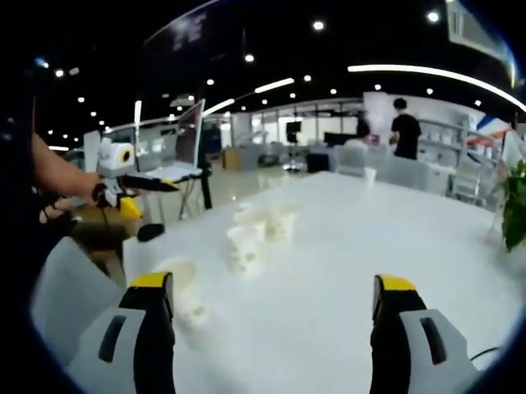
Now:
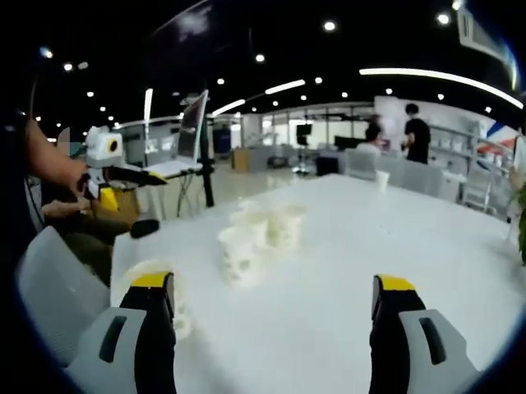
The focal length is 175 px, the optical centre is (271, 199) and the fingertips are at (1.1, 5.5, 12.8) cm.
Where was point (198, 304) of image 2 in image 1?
[209, 296]
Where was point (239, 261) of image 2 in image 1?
[246, 254]
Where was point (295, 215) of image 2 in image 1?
[290, 213]
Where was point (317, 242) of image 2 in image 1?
[312, 238]
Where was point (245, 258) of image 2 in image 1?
[251, 252]
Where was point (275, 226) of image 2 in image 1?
[273, 223]
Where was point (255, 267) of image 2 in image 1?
[259, 259]
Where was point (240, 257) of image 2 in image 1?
[246, 251]
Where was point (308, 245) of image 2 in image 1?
[304, 241]
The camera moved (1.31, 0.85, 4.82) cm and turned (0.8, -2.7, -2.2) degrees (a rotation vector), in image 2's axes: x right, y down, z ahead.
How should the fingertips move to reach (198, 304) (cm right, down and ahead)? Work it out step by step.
Same point in image 1: (209, 296)
Lens distortion: too large to triangulate
Depth by eye ≈ 20.8 cm
Right of the camera ≈ -10.8 cm
Down from the camera ≈ 15.6 cm
Offset = (right, down, depth) − fingertips = (-10.8, 15.6, 20.8) − (1.1, 5.5, 12.8) = (-11.9, 10.1, 8.0) cm
Between the fingers? no
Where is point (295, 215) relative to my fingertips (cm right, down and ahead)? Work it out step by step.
Same point in image 1: (290, 213)
Lens distortion: small
With the camera's turn undone = (290, 213) rotated by (-0.8, 2.7, 2.2) degrees = (298, 216)
Disparity in x = 298 − 295 = 3 px, too small to triangulate
Depth by eye ≈ 31.7 cm
Right of the camera = (x − centre x) × depth / focal length = (295 − 271) × 31.7 / 175 = 4.3 cm
Down from the camera = (y − centre y) × depth / focal length = (215 − 199) × 31.7 / 175 = 2.9 cm
Offset = (right, down, depth) − fingertips = (4.3, 2.9, 31.7) − (1.1, 5.5, 12.8) = (3.2, -2.6, 18.9) cm
Between the fingers? no
